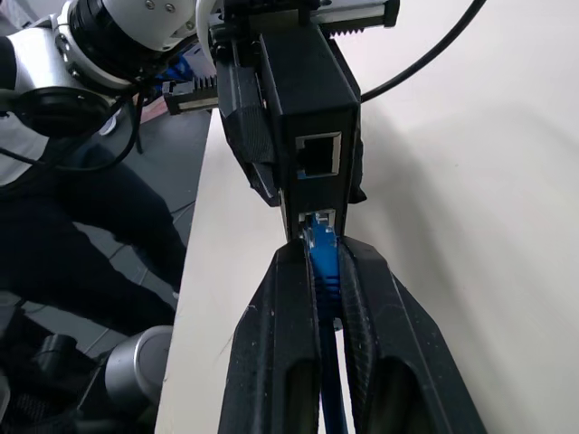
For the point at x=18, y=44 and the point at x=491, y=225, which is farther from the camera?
The point at x=18, y=44 is deeper.
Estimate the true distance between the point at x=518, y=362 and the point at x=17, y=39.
It comes to 13.9 inches.
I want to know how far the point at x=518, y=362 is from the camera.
It's 5.9 inches away.
